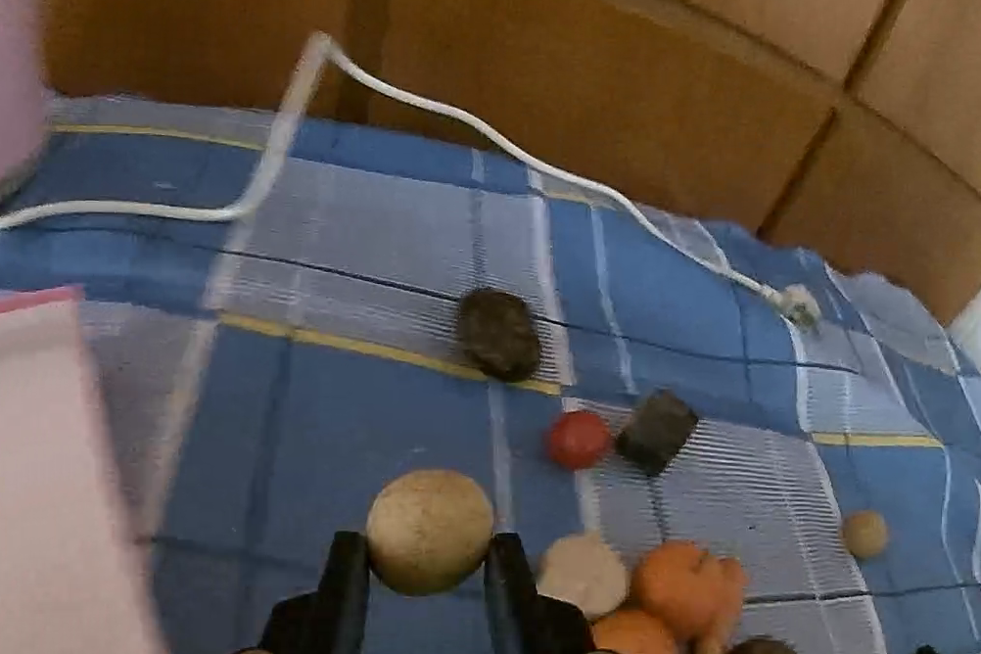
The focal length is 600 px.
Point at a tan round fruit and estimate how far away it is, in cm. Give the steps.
Position in the image: (430, 520)
Edges: (366, 532), (491, 532)
Span in pixels = 491 - 366 = 125 px
True span ≈ 2.5 cm
Depth = focal length * true span / span in pixels = 600 * 2.5 / 125 = 12.0 cm
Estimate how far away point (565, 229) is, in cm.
36.7
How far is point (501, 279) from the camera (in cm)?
33.5
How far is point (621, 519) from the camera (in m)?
0.250
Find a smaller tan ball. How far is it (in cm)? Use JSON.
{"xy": [865, 533], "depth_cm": 26.2}
